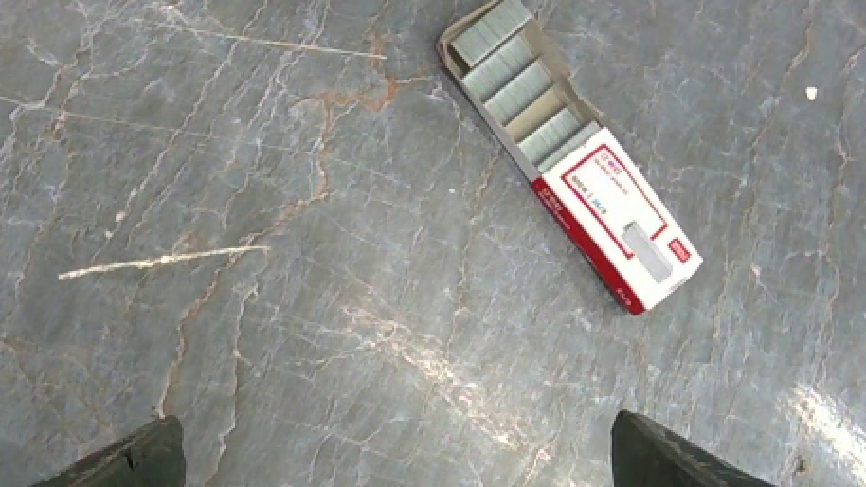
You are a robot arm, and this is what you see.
Operator: The box — how long is it? Tell me briefly.
Robot: 13.4 cm, roughly.
